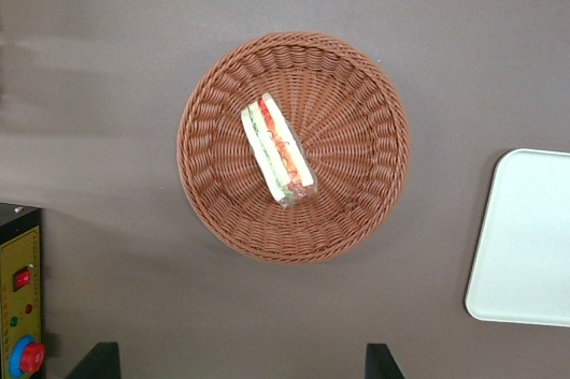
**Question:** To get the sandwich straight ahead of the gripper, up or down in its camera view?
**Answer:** Up.

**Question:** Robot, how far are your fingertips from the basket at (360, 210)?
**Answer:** 16.9 in.

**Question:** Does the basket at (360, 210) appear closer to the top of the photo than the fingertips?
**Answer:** Yes.

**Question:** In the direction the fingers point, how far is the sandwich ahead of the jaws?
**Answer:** 13.2 in.

